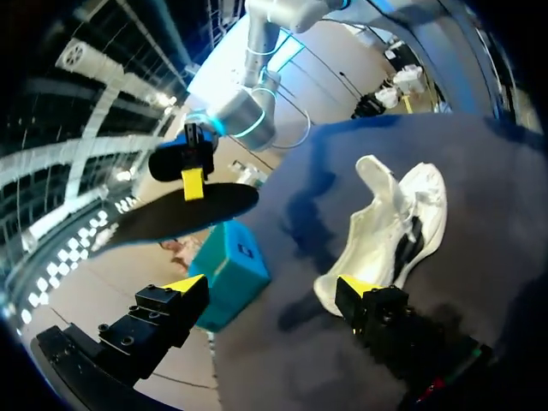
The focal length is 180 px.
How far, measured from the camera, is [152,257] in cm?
201.8

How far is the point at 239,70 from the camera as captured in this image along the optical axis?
4.242ft

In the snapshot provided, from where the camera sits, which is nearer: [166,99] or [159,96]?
[159,96]

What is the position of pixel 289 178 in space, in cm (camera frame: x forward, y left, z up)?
(80.2, -7.9, 14.0)

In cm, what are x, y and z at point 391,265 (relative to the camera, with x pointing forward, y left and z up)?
(17.9, -14.6, -6.8)

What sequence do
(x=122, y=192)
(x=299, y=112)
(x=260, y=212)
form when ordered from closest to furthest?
(x=260, y=212), (x=299, y=112), (x=122, y=192)

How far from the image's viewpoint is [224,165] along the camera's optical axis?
2270 millimetres

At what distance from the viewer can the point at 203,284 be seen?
95 millimetres

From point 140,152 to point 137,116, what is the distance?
1.325 metres

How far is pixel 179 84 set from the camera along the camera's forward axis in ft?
13.406

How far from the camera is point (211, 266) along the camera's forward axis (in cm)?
81.8

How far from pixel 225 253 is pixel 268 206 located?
296mm

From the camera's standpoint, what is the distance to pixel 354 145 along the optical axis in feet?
1.751

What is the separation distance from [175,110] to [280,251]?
6021 mm

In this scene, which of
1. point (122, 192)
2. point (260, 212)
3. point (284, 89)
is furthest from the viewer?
point (122, 192)

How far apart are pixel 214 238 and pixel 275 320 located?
50.6cm

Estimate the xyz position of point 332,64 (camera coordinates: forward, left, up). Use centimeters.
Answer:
(175.3, -81.3, 195.4)

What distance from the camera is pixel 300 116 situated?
2062mm

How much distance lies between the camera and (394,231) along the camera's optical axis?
17.9 centimetres

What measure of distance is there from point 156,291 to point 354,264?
9.63 inches

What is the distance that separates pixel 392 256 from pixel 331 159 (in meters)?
0.487

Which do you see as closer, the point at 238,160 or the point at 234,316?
the point at 234,316

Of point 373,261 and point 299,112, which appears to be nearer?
point 373,261
